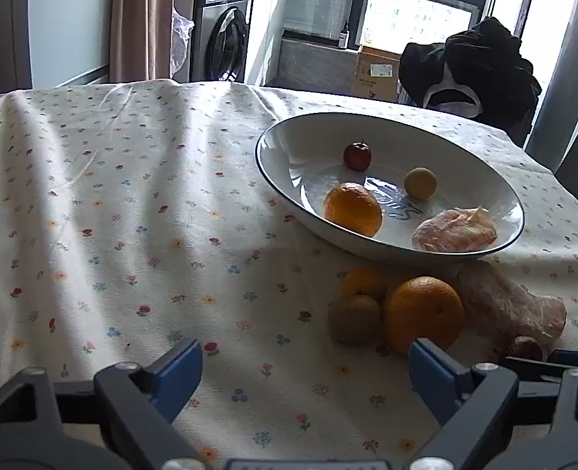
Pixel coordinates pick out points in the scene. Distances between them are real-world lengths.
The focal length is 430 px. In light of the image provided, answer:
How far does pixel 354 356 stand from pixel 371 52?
2520mm

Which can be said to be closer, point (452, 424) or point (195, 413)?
point (452, 424)

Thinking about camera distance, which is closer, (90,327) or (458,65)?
(90,327)

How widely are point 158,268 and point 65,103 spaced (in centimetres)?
32.5

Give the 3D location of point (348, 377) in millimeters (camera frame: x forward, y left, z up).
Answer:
(201, -29, -71)

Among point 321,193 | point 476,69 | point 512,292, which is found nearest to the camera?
point 512,292

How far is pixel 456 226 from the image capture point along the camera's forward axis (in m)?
0.272

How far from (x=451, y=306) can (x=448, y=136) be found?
358 mm

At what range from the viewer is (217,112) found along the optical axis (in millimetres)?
452

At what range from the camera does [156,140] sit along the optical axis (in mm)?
375

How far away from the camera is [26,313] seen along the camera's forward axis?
198 mm

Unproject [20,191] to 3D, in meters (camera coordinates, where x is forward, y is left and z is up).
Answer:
(0.277, 0.206, 0.034)

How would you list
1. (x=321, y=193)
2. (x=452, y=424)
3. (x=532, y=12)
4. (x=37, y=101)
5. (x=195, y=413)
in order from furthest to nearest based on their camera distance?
(x=532, y=12)
(x=37, y=101)
(x=321, y=193)
(x=195, y=413)
(x=452, y=424)

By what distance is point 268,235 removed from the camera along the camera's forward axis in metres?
0.283

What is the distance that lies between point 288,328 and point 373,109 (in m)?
0.393

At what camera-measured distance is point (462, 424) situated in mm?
69

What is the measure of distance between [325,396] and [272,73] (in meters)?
2.801

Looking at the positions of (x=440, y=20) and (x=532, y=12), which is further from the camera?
(x=440, y=20)

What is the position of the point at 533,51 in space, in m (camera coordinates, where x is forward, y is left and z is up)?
(1.506, -1.059, 0.815)

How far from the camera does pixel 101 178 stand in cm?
31.2

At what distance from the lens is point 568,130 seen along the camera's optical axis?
1.117m

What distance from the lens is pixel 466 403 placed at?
0.253 feet

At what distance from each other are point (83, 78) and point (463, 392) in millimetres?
1194
